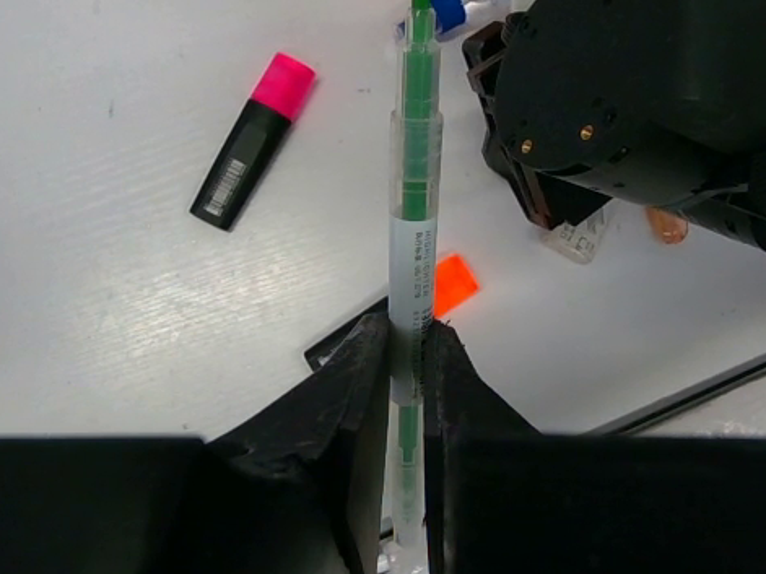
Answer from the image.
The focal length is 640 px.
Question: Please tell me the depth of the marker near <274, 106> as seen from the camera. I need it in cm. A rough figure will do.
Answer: approx. 36 cm

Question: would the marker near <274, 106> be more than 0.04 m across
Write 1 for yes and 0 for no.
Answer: 0

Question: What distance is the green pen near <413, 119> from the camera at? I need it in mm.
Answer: approx. 116 mm

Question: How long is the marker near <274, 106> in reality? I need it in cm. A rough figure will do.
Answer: approx. 10 cm

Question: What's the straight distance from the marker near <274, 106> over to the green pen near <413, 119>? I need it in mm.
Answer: approx. 262 mm

